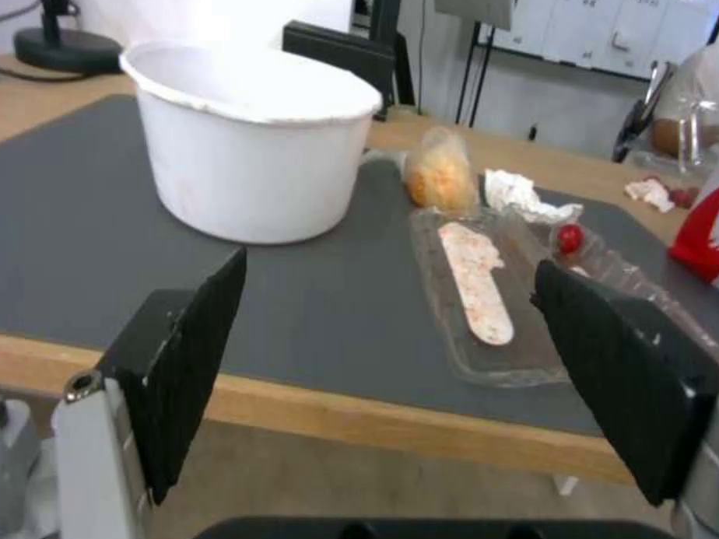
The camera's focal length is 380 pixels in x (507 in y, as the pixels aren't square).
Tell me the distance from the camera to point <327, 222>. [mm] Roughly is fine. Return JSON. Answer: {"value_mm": 336}
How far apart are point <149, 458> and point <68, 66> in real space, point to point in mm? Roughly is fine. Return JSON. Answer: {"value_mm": 653}
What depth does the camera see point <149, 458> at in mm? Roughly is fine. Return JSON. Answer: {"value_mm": 78}
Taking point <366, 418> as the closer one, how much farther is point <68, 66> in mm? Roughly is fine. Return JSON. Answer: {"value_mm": 329}
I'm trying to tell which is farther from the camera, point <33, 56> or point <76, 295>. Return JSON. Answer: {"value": "point <33, 56>"}
